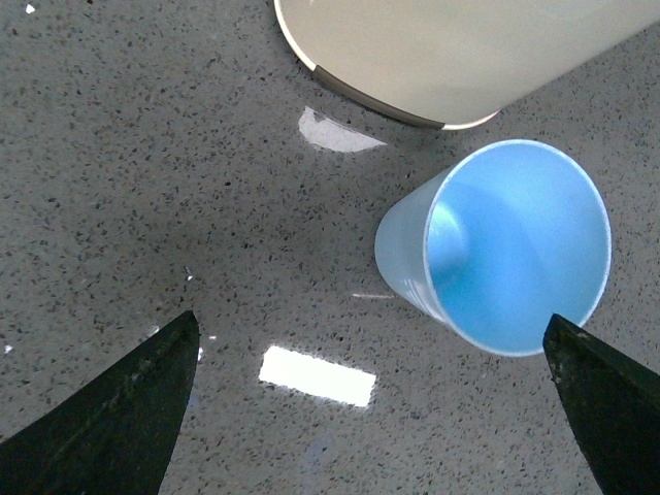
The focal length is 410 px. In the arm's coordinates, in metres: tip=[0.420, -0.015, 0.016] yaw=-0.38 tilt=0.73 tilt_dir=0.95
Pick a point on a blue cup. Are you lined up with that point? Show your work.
Blue cup: pixel (498, 246)
Where the gripper would land if lowered straight down: (299, 327)
Error right in the picture: about 0.090 m
Error up in the picture: about 0.040 m
Picture right, in the arm's axes = (cos(yaw), sin(yaw)) = (cos(-0.38), sin(-0.38)) = (0.929, -0.371)
Picture up, in the arm's axes = (-sin(yaw), cos(yaw)) = (0.371, 0.929)
Move = error right * picture right + error up * picture up = 0.090 * (0.929, -0.371) + 0.040 * (0.371, 0.929) = (0.098, 0.004) m
Target = tip + move = (0.420, -0.015) + (0.098, 0.004) = (0.518, -0.011) m
Distance to move = sqrt(0.098^2 + 0.004^2) = 0.098 m
Lined up (within 0.02 m)? 0.098 >= 0.02, so no
